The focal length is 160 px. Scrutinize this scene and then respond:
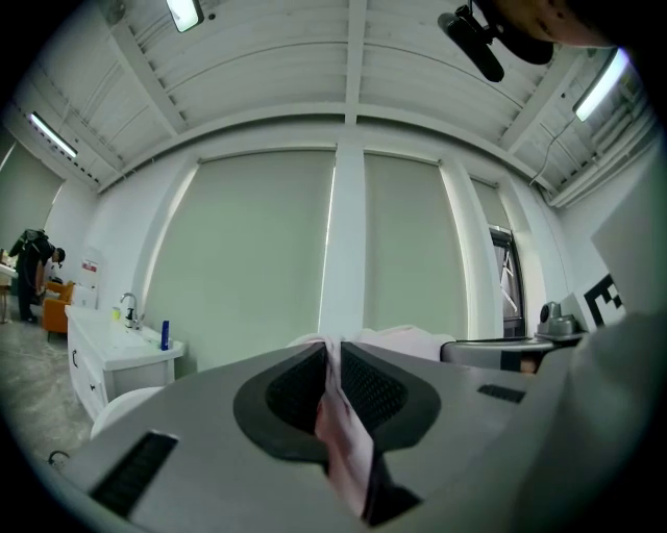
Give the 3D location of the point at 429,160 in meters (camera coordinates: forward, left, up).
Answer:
(1.208, -0.935, 1.024)

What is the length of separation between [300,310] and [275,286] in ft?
0.692

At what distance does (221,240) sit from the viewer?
3.303 feet

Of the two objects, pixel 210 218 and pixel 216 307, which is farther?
pixel 210 218

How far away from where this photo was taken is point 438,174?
119.6cm

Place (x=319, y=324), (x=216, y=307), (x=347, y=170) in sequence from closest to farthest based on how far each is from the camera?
(x=319, y=324), (x=216, y=307), (x=347, y=170)

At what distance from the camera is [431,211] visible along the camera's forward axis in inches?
42.08

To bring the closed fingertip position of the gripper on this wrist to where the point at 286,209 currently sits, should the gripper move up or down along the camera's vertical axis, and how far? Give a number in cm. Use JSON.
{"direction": "up", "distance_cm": 46.4}

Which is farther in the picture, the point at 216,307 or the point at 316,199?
the point at 316,199

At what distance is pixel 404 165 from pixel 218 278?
1.770 meters

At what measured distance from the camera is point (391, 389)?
56 mm

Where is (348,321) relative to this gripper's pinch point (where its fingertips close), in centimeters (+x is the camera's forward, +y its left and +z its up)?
(61.9, -6.8, -20.8)

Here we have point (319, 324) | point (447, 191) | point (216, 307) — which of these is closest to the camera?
point (319, 324)

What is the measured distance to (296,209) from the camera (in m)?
1.069

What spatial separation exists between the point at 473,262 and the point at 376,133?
1.279 m

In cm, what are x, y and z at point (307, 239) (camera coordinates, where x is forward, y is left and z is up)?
(100.1, 16.0, 17.4)

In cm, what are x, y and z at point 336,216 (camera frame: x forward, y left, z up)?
(89.9, -1.9, 29.9)

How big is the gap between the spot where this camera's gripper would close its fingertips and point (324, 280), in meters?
0.676

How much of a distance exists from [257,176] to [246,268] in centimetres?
83.1

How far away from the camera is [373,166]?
120.0 cm

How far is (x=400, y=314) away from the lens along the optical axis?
868 mm

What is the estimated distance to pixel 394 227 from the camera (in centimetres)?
102.8

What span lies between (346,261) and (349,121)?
1.313m

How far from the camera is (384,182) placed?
114.3 centimetres

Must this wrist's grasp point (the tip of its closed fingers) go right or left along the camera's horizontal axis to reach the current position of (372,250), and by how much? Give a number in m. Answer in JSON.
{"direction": "right", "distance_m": 0.245}

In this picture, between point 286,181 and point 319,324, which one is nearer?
point 319,324

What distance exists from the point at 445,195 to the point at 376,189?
25.01 inches
